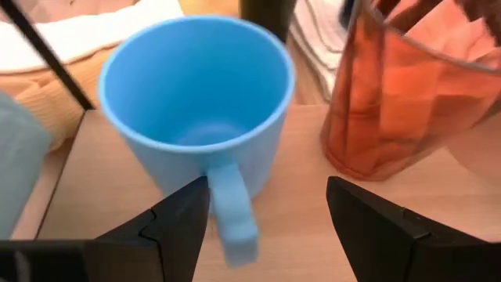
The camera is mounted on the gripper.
If I drag the amber cup near (412, 95) straight toward the bright blue mug near (197, 79), which way does it move in the image, left or right?
left
If the camera's view of one object were obstructed by the other after lining them up, which would be getting obstructed, the bright blue mug near (197, 79) or the amber cup near (412, 95)?
the bright blue mug
From the camera's view, would pushing the bright blue mug near (197, 79) on its left side make it slide toward the amber cup near (412, 95)?
yes
Suppose one were moved onto the camera's line of sight to the other, both keeping their distances. Which of the amber cup near (412, 95) or the bright blue mug near (197, 79) would be blocked?
the bright blue mug
